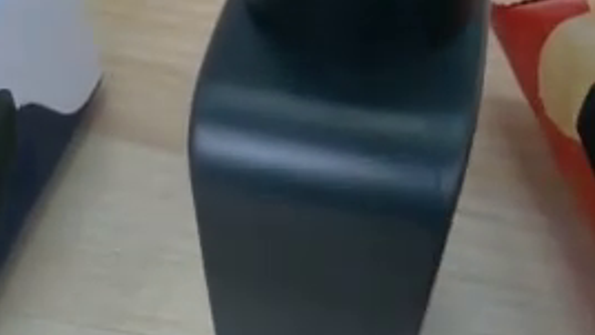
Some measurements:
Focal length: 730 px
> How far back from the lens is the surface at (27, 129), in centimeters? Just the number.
18.1
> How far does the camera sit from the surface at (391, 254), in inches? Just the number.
3.6
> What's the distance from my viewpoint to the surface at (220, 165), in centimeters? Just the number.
8.6
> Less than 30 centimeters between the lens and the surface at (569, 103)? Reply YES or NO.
YES.
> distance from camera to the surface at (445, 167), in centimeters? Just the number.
8.4
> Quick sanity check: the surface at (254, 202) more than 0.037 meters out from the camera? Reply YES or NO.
YES.
